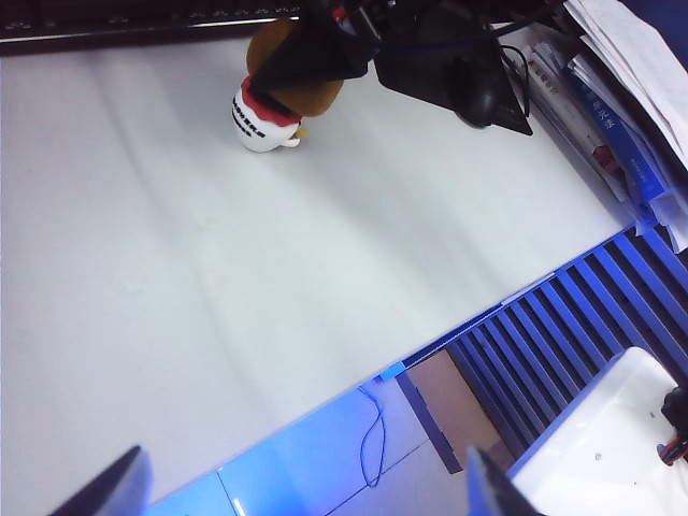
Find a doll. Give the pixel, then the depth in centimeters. (258, 119), 36.9 centimetres
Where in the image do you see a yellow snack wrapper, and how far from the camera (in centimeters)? I don't see the yellow snack wrapper anywhere in the frame.
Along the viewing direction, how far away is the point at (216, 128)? 39.9 centimetres
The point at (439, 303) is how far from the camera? 41.8 centimetres
